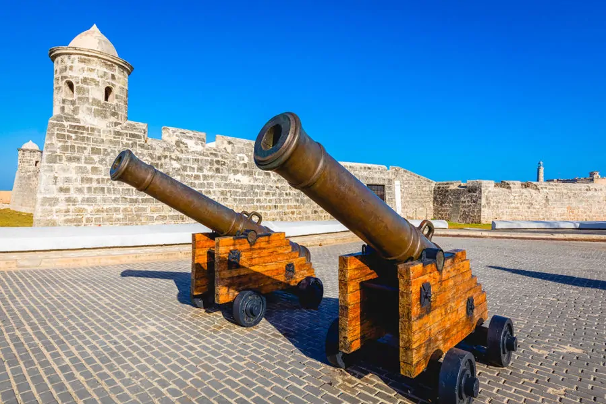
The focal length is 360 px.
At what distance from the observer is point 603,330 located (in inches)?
162

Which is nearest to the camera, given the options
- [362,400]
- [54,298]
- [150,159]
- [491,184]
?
[362,400]

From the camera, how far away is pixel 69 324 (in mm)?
4148

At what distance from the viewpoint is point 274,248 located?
4.91 m

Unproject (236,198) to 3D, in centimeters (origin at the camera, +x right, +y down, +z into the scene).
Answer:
(-237, -11, 1283)

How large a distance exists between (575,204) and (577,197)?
0.46 m

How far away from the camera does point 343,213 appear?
229 centimetres

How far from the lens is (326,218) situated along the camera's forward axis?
54.7 feet

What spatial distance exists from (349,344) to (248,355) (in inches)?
46.6

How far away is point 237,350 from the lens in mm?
3550

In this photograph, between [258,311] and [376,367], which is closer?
[376,367]

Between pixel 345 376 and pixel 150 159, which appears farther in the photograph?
pixel 150 159

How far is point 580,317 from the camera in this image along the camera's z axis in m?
4.61

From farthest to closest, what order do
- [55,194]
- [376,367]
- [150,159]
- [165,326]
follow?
[150,159]
[55,194]
[165,326]
[376,367]

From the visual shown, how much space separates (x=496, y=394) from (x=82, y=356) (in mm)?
3553

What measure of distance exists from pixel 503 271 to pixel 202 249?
6.30 metres

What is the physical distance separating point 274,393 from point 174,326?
1.93m

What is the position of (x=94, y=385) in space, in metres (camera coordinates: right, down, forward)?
(-1.63, 1.43, 2.81)

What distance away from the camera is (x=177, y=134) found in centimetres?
1138

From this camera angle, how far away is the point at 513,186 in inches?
888

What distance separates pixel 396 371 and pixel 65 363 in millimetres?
2910

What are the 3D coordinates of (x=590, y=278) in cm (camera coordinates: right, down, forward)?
(552, 147, 689)
